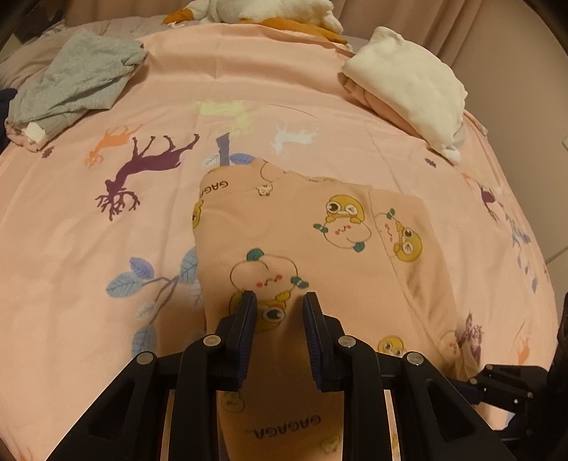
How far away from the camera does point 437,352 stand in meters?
0.115

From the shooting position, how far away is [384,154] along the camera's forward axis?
11.38 inches

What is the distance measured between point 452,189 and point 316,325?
0.358 metres

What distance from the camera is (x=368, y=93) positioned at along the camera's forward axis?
34.9 cm

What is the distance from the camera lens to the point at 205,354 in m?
0.067

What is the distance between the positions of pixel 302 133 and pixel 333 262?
7.42 inches

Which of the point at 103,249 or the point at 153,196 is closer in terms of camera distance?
the point at 103,249

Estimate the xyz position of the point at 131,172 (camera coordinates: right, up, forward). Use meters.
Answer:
(-0.147, 0.058, 0.178)

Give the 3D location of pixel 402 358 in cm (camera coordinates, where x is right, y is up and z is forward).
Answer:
(4.4, -4.6, 6.5)

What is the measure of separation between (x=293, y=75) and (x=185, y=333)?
1.378 feet

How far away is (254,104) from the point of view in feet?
0.921

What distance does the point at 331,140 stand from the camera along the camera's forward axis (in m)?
0.272

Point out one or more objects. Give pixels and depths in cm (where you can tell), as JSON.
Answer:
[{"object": "crumpled grey garment", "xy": [80, 81]}, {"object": "small peach garment", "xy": [319, 254], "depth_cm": 14.2}, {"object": "pink sheet", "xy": [80, 246]}]

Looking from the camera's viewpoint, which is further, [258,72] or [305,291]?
[258,72]

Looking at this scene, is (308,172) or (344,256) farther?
(308,172)

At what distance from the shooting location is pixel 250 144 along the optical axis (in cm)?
23.0

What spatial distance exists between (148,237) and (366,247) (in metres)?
0.161

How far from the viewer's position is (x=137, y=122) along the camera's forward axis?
221 mm
